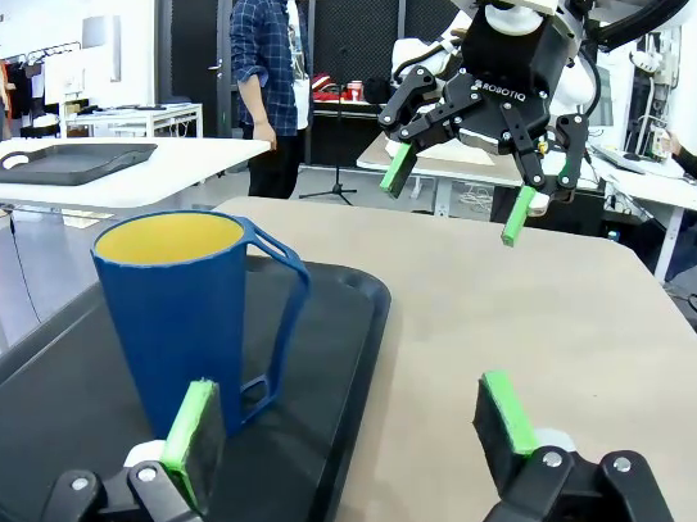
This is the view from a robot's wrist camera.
Seen from the camera, the mug at column 182, row 314 lies at a depth of 0.20 m.
When point column 46, row 30 and point column 289, row 54 are compared by distance to the camera, the closer is point column 289, row 54.
Point column 46, row 30 and the mug at column 182, row 314 sit about 6.18 m from each other.
Measured from the camera, point column 152, row 80 is 4.64 m away.
The 3D distance between point column 464, row 290 and point column 289, row 54 comes to 1.61 m.
The distance from the camera to point column 464, row 290 comes out to 0.44 m.
